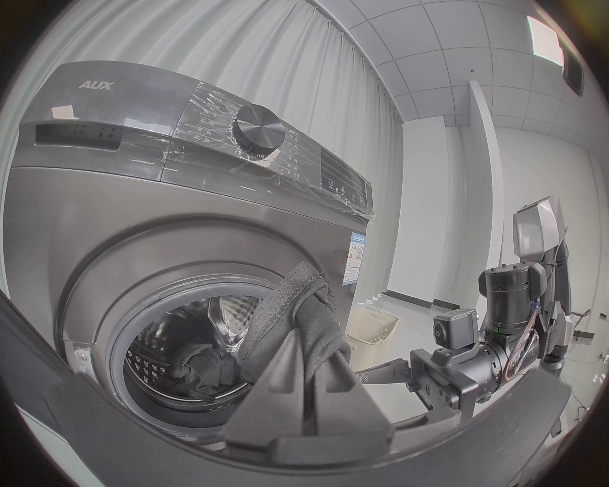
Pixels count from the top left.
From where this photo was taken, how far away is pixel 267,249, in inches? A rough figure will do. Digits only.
8
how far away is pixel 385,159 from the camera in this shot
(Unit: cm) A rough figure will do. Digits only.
177
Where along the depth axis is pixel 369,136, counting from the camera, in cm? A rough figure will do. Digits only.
145
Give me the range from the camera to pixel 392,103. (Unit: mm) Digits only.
1983
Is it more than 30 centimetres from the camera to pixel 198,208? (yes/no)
no
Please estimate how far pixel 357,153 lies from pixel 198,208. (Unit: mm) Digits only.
1487
